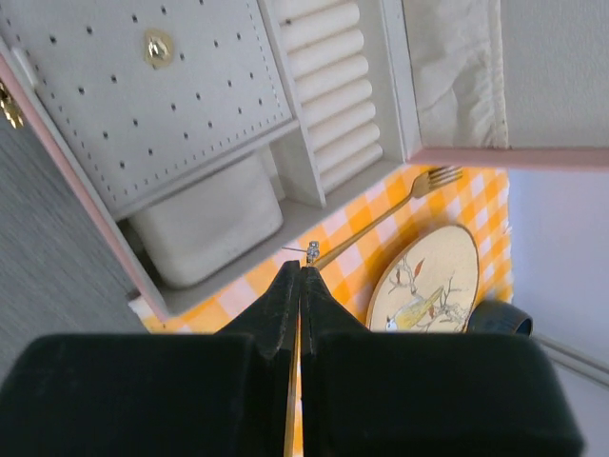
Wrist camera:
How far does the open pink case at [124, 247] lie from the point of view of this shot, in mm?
148 mm
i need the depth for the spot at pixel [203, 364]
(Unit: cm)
3.3 cm
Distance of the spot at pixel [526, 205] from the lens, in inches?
21.1 in
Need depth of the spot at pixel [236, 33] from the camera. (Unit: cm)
15.9 cm
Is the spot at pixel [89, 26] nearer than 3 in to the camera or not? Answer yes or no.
no
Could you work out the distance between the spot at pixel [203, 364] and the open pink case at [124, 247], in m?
0.132 m
